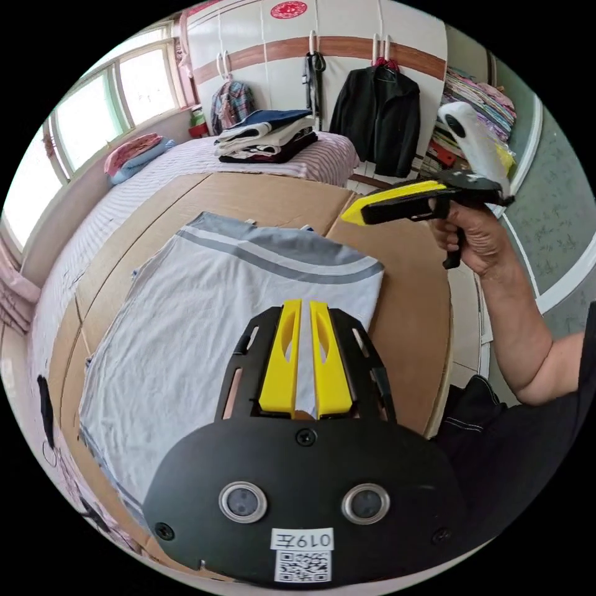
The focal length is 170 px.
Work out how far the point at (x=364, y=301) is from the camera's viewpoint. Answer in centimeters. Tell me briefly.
Estimated at 22.6 centimeters.
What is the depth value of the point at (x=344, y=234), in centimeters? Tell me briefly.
Approximately 28.9 centimeters.
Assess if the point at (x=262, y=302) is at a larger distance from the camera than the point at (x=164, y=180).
no
